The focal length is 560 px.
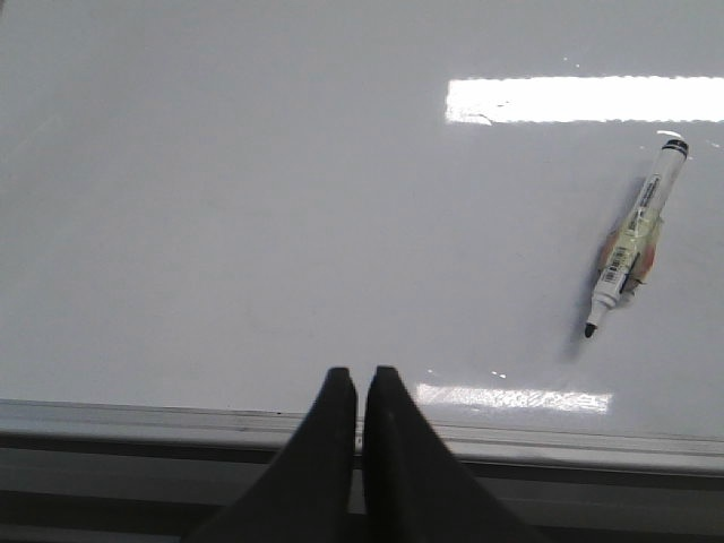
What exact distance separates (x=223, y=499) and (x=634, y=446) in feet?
0.789

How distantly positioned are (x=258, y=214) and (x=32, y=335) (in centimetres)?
15.5

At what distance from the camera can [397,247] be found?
14.03 inches

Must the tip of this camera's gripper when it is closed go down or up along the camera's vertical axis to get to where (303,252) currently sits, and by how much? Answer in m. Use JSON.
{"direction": "up", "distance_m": 0.030}

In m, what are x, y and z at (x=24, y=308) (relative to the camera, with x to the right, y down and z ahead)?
(-0.210, 0.037, 0.349)

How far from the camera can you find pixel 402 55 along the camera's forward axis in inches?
15.82

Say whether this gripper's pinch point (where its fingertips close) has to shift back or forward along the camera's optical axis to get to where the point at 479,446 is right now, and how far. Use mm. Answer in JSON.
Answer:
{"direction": "forward", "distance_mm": 202}

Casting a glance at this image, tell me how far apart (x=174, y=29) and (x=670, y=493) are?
44.4cm

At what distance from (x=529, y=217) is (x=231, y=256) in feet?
0.635

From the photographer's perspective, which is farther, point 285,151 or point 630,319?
point 285,151

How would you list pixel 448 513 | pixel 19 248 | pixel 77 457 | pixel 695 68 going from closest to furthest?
1. pixel 448 513
2. pixel 77 457
3. pixel 19 248
4. pixel 695 68

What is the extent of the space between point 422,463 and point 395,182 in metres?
0.301

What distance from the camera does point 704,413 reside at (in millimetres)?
324

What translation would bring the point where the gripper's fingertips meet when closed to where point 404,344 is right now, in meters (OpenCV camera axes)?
(0.026, 0.025, 0.221)

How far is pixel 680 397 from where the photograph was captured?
327 millimetres

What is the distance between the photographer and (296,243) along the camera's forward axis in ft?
1.176

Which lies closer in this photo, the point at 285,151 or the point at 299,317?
the point at 299,317

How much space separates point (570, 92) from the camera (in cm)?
38.9

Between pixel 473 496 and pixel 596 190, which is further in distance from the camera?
pixel 596 190

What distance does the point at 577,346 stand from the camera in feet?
1.101

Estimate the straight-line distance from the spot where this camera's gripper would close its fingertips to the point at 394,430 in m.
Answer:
0.030

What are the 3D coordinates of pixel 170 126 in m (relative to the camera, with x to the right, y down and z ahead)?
(-0.133, -0.085, 0.388)

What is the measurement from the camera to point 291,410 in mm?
327

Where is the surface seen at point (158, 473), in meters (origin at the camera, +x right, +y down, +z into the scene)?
(-0.120, 0.133, 0.332)

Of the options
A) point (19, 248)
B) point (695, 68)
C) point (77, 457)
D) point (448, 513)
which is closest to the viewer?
point (448, 513)

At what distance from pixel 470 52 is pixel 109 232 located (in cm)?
27.6

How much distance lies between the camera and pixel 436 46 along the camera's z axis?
403mm
